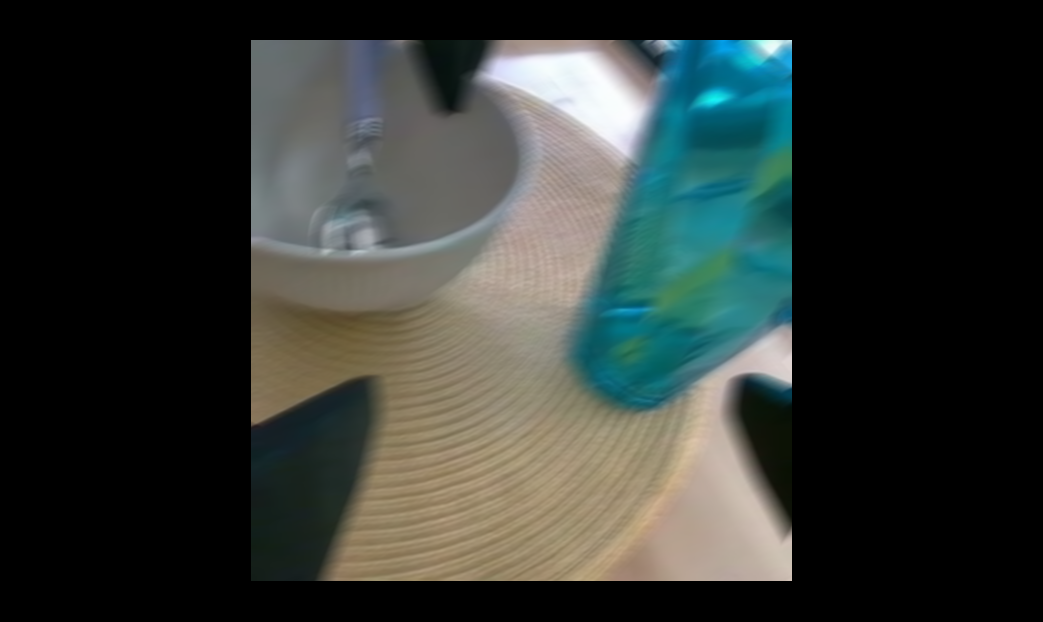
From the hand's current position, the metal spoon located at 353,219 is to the left.
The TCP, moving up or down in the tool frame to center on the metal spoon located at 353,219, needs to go 0.5 in up.
